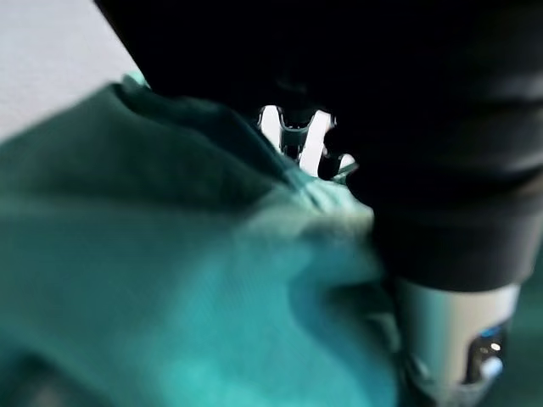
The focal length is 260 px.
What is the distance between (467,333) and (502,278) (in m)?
0.020

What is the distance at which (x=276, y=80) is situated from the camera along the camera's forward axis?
0.067 metres

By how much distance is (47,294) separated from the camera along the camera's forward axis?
8.5 centimetres

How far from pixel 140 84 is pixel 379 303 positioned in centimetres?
12.2

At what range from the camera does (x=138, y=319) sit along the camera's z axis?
8.1cm

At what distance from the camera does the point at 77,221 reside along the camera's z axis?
0.094 metres

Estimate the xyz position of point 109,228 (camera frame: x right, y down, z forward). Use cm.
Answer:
(-5.9, 0.3, 9.4)

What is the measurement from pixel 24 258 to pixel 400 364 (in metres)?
0.135

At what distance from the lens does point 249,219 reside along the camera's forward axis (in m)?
0.090

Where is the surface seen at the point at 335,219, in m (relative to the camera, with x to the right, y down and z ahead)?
(0.020, 0.000, 0.091)

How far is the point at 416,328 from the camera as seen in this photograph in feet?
0.276

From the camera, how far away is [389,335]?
9.7 cm

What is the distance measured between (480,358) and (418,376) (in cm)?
2.0

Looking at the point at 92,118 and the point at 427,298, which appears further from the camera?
the point at 92,118

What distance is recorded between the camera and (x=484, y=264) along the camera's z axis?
0.066 metres

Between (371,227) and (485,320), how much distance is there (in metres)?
0.041

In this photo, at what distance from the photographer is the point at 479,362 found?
0.283 feet

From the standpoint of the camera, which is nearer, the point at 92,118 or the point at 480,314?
the point at 480,314

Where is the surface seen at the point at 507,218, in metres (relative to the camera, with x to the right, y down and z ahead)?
(0.051, 0.000, 0.059)
